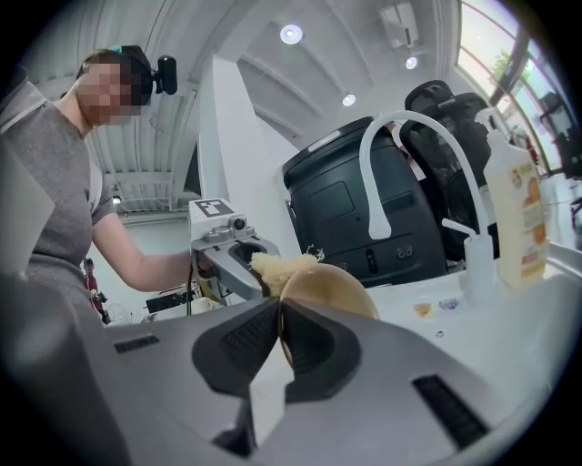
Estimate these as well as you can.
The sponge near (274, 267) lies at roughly 0.119 m from the camera.
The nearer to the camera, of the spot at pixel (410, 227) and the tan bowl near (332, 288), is the tan bowl near (332, 288).
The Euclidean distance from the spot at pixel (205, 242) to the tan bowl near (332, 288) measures 0.172 m.
